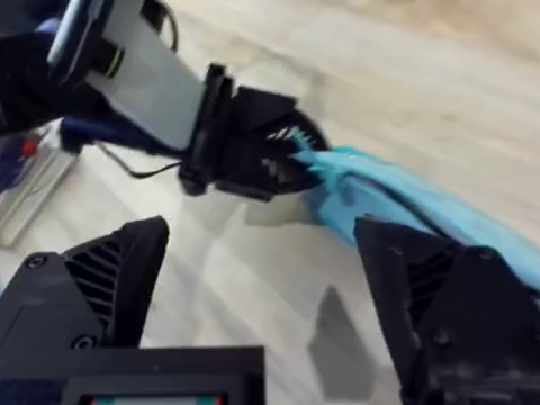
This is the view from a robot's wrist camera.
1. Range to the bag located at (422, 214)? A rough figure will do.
Its depth is about 32cm.
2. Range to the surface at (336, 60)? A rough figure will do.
Its depth is about 48cm.
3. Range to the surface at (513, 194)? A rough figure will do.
Its depth is about 36cm.
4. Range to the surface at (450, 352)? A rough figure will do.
Its depth is about 11cm.
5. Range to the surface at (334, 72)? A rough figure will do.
Its depth is about 48cm.
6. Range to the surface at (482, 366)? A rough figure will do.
Its depth is about 11cm.
